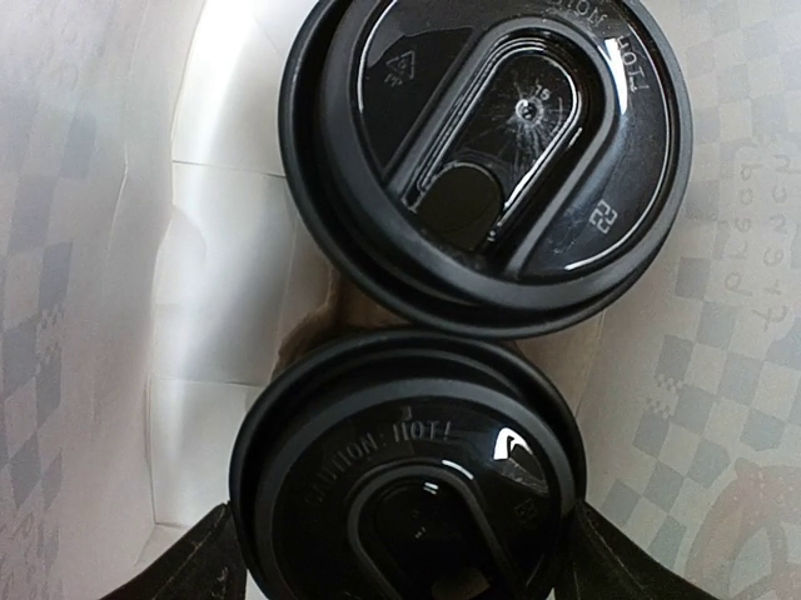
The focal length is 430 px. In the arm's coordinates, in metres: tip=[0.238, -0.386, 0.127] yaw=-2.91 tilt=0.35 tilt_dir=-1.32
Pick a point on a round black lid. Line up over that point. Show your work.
Round black lid: at (407, 465)
Going straight down, the gripper lands at: (400, 528)
Error right in the picture ~ 0.002 m
Error up in the picture ~ 0.024 m
Picture right, in the arm's axes = (cos(yaw), sin(yaw)) = (cos(-2.91), sin(-2.91)) = (-0.973, -0.230)
Picture up, in the arm's axes = (-sin(yaw), cos(yaw)) = (0.230, -0.973)
Move = error right * picture right + error up * picture up = 0.002 * (-0.973, -0.230) + 0.024 * (0.230, -0.973) = (0.004, -0.024) m
Goal = tip + move = (0.238, -0.386) + (0.004, -0.024) = (0.242, -0.410) m
Length of the move = sqrt(0.004**2 + (-0.024)**2) = 0.024 m
Lined up already (within 0.02 m)? 0.024 >= 0.02, so no
